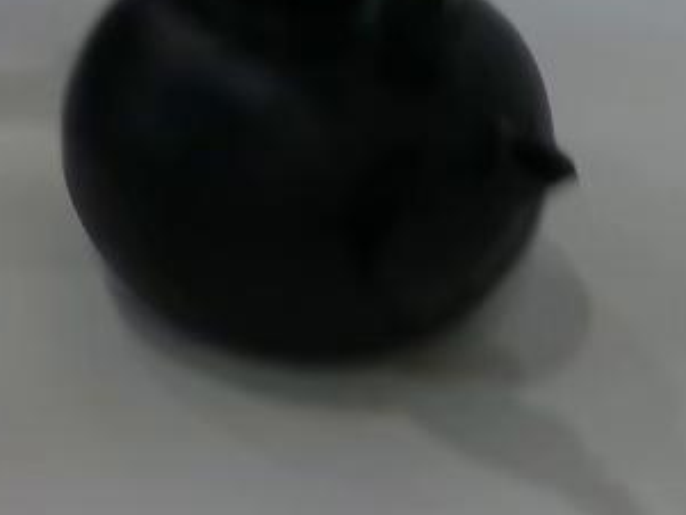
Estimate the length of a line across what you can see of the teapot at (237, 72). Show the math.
Actual span ≈ 11.4 cm
Opposite edges: (63, 123), (486, 1)
Span in the image = √((486 − 63)² + (123 − 1)²) = 440 px
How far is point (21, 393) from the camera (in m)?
0.341
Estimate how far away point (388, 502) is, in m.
0.319
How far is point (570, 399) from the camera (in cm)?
36.0
